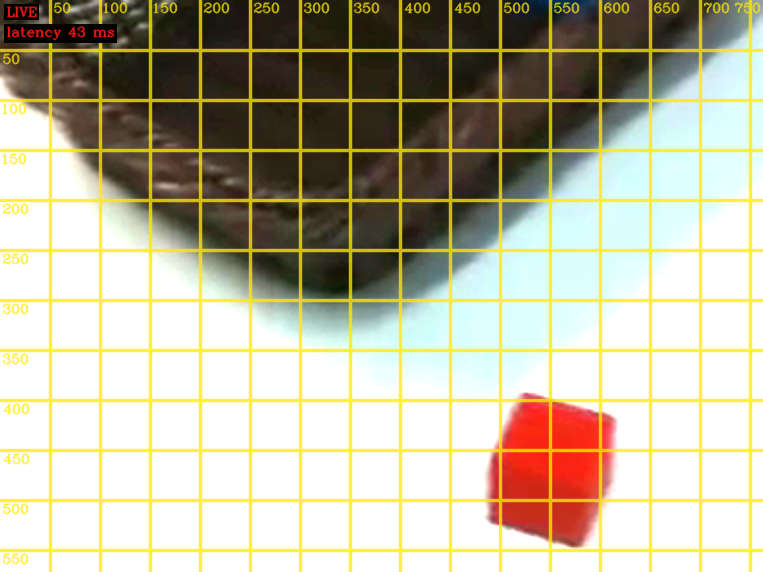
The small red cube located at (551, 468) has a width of 1.3 in.
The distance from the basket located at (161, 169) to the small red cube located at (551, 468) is 5.8 in.
